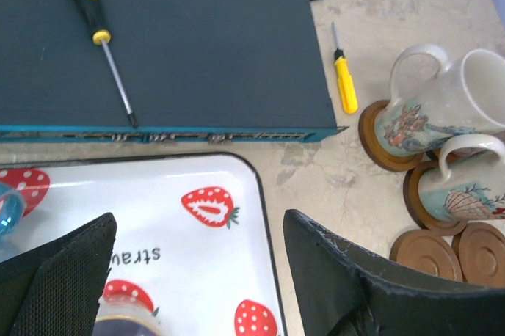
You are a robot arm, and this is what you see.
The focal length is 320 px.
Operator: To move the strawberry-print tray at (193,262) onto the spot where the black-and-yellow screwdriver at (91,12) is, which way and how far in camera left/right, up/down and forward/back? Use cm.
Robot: left by 10.3 centimeters, up by 26.0 centimeters, back by 1.7 centimeters
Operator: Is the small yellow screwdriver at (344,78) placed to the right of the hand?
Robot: yes
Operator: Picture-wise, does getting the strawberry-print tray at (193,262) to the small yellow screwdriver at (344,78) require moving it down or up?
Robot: up
